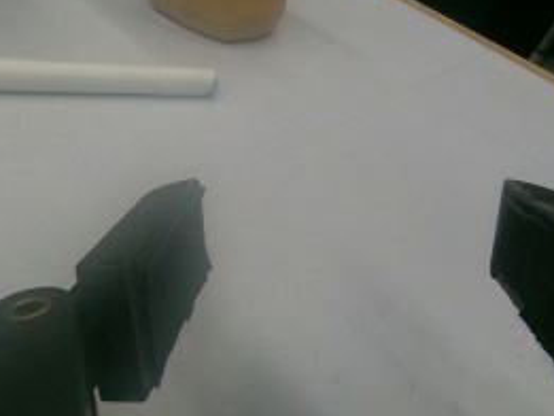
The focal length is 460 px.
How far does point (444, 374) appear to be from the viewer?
0.143 metres

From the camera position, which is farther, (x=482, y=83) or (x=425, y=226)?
(x=482, y=83)

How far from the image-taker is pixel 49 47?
0.729ft

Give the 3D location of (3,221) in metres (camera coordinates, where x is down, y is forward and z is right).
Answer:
(0.004, 0.148, -0.083)

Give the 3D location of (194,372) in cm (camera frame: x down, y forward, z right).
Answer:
(4.4, 12.7, -2.2)

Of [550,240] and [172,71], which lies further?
[172,71]

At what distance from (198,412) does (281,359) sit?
2.7 cm

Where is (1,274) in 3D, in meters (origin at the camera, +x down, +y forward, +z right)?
(0.019, 0.135, -0.077)

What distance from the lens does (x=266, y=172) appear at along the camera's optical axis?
0.193 m

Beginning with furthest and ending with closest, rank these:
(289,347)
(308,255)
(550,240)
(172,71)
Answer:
(172,71), (308,255), (289,347), (550,240)

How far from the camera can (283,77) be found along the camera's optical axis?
25.7 centimetres

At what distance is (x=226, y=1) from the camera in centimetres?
25.2

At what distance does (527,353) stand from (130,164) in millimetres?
160

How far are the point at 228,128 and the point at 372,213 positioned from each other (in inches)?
2.96

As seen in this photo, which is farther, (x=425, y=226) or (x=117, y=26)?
(x=117, y=26)

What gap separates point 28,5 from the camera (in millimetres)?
247

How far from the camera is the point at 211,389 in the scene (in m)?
0.125

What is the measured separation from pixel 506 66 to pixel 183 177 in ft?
1.020

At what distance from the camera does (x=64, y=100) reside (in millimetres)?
197

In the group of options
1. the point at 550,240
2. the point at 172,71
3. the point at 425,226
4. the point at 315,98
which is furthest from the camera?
the point at 315,98

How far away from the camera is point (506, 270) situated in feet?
0.295

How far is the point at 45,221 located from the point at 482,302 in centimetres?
15.4

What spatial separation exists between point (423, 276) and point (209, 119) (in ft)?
0.378
